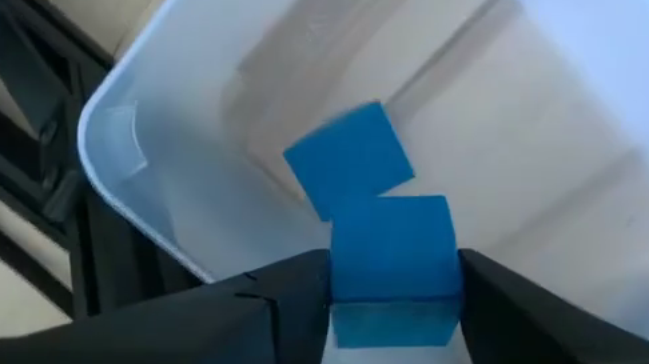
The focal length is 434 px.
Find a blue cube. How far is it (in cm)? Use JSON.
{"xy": [392, 268], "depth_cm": 9.8}
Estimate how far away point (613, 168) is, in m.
0.170
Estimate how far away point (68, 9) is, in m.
0.168
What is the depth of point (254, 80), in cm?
16.9
